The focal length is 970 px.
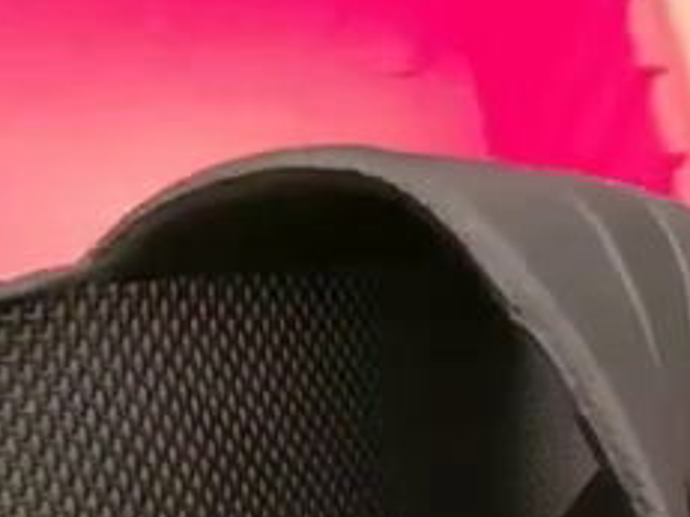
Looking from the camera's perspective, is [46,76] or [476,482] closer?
[476,482]

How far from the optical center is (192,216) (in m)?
0.12

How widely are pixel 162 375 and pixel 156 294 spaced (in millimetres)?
10

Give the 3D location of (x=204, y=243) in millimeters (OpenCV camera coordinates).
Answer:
(-16, -2, 128)

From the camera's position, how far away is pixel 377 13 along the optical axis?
0.54 meters

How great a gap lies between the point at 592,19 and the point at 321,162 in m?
0.26

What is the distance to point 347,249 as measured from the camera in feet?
0.44

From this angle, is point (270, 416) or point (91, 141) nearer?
point (270, 416)

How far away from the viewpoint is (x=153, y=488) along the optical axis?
0.425 ft

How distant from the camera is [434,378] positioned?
139 millimetres

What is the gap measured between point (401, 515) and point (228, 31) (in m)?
0.43

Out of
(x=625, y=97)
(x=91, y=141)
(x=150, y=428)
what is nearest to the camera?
(x=150, y=428)

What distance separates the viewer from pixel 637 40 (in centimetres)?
29.8

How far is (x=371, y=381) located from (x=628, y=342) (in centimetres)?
4.7

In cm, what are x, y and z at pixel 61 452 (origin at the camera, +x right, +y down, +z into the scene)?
(-3.4, 2.4, 12.9)

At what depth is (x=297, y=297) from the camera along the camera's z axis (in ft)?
0.44

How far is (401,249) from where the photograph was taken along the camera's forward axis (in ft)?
0.45
